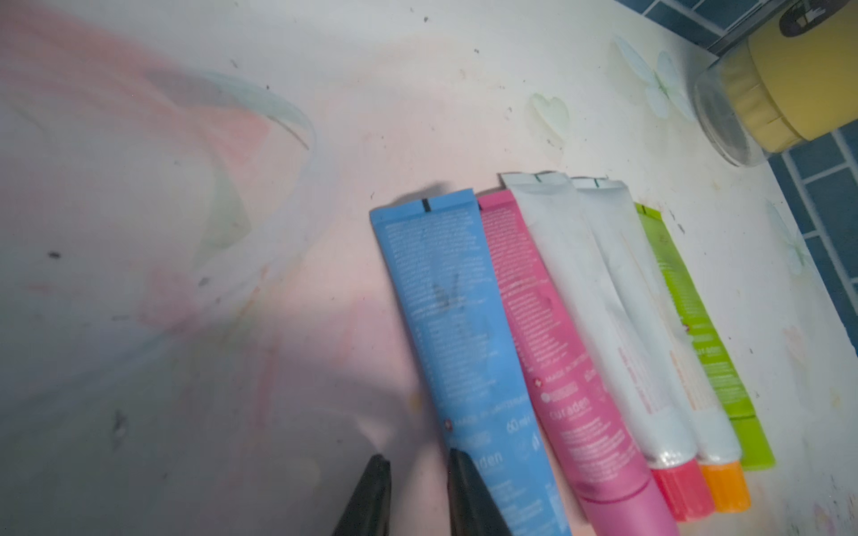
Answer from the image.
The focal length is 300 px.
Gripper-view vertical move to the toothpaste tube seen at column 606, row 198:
up
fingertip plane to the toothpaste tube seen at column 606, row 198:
118 mm
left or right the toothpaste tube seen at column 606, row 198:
right
